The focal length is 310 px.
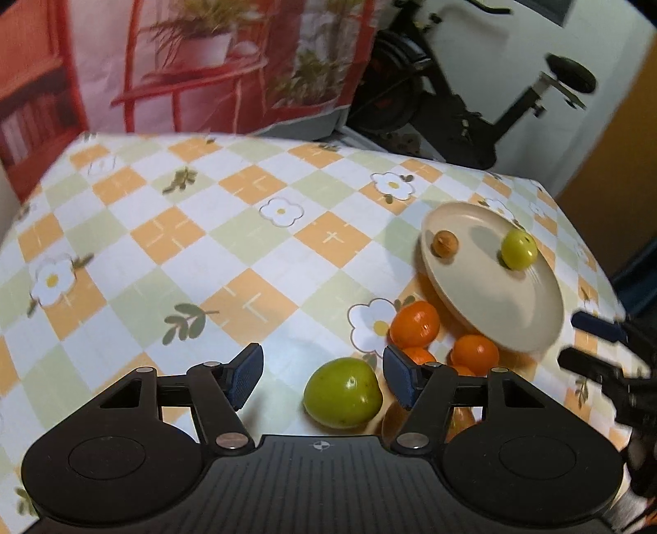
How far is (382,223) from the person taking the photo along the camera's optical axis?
1.062 feet

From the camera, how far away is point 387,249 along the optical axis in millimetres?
302

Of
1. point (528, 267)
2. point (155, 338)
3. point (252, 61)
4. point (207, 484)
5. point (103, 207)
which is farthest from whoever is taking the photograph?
point (252, 61)

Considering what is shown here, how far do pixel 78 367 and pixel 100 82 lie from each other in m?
0.587

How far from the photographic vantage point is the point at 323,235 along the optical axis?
0.968ft

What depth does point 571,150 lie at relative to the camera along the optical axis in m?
0.937

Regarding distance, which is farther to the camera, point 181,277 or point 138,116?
point 138,116

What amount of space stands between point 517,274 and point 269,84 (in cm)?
84.9

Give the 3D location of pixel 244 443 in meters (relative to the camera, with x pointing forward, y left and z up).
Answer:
(0.060, 0.017, -0.037)

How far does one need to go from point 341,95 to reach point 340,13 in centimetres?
37.1

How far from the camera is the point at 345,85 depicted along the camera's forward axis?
3.431 ft

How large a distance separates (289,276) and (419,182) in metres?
0.246

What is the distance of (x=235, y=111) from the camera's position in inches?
30.36

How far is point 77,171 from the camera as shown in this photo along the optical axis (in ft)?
0.932

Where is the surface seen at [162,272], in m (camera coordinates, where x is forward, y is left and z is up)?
(0.235, 0.134, 0.005)

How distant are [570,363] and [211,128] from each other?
906 millimetres

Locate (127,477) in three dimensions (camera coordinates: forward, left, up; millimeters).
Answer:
(41, 38, -39)

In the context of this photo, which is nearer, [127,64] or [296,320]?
[296,320]

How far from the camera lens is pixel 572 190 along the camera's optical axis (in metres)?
0.640

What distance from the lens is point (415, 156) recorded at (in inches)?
52.64

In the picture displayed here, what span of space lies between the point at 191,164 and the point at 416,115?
1.151 metres

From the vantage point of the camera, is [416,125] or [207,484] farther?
[416,125]

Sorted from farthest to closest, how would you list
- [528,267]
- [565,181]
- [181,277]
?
1. [565,181]
2. [528,267]
3. [181,277]
